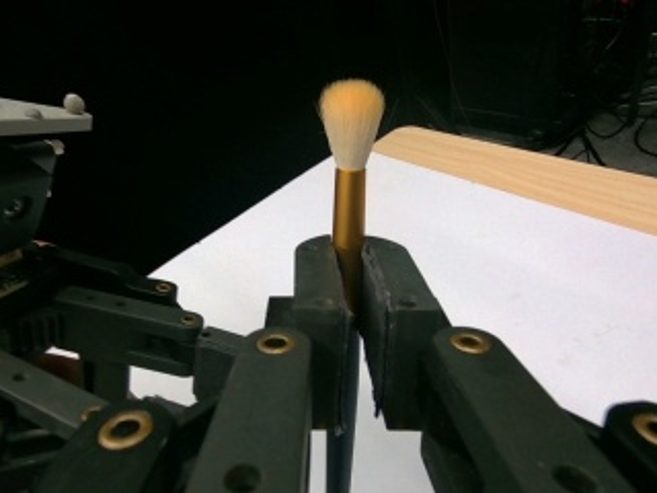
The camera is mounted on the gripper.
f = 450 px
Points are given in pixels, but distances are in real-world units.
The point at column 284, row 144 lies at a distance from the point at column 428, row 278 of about 111.5 centimetres.
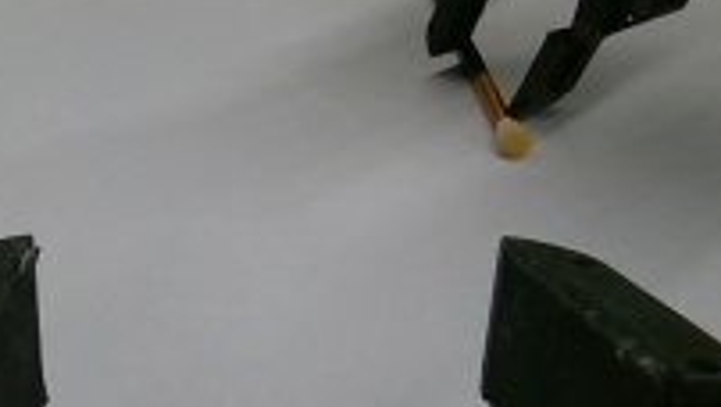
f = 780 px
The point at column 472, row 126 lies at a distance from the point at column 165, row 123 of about 12.3 centimetres.
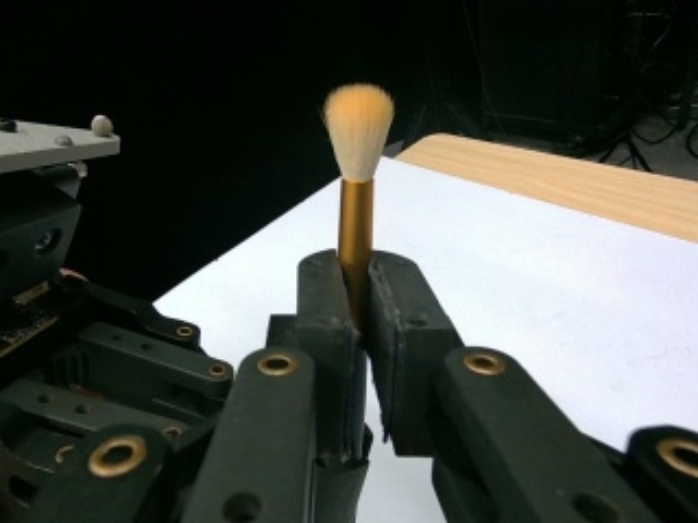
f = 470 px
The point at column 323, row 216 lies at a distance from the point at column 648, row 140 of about 148.3 centimetres.
